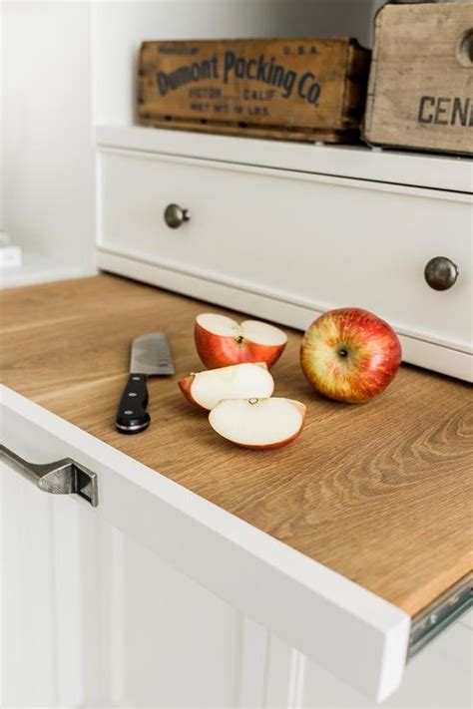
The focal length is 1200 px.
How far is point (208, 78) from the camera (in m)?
1.322
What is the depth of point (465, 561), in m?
0.797
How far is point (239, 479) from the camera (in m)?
0.883
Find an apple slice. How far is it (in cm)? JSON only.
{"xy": [258, 422], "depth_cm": 92.1}
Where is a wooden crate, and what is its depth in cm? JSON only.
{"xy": [255, 87], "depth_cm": 127.0}
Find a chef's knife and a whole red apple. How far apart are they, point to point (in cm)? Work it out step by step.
Chef's knife: at (137, 381), depth ≈ 102.2 cm
Whole red apple: at (350, 355), depth ≈ 100.4 cm
Gap across the image ≈ 18.2 cm
Depth gap = 102.2 - 100.4 = 1.8 cm
Distance = √(gap across the image² + depth gap²) = √(18.2² + 1.8²) = 18.3 cm
